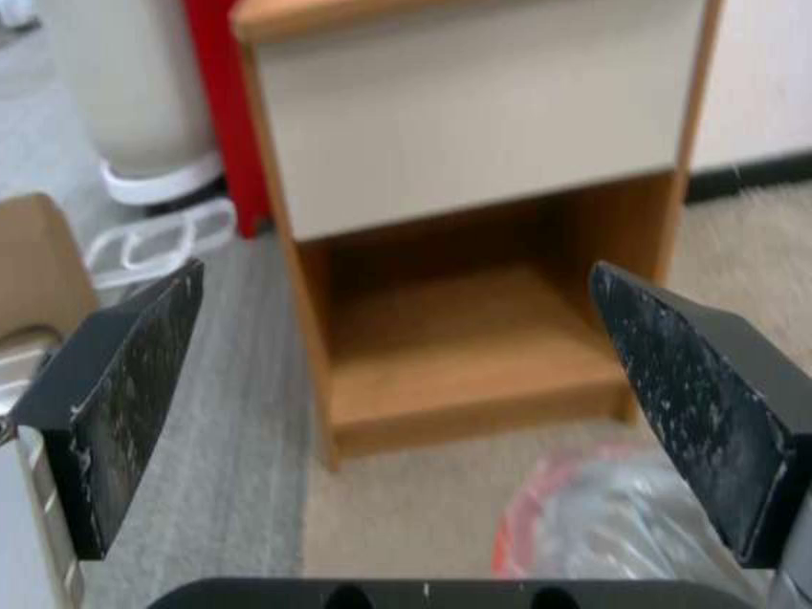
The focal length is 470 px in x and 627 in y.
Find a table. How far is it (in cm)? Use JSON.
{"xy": [486, 111], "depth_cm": 40.3}
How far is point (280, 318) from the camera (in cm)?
83.4
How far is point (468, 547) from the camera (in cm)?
52.1
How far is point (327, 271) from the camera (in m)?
0.68
